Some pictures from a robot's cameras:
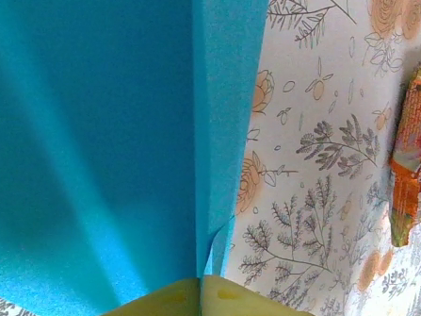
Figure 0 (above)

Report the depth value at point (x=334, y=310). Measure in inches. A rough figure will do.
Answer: 11
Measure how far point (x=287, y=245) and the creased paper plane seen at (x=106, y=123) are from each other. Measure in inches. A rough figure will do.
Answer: 5
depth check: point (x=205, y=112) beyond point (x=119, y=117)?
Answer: yes
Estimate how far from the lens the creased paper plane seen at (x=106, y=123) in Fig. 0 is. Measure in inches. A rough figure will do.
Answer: 4
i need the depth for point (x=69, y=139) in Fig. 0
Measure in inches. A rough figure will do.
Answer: 4
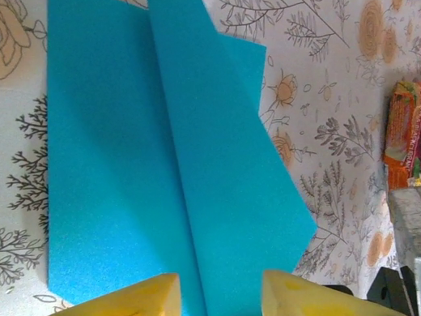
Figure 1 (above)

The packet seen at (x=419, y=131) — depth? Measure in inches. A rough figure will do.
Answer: 11
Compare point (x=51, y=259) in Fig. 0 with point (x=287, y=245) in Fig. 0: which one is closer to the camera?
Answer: point (x=51, y=259) in Fig. 0
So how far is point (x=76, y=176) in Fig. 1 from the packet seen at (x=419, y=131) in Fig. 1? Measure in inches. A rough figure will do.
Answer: 12
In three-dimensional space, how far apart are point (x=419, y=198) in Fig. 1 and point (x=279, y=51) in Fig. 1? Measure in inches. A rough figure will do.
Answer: 4
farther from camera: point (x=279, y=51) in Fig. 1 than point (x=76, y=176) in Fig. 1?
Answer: yes
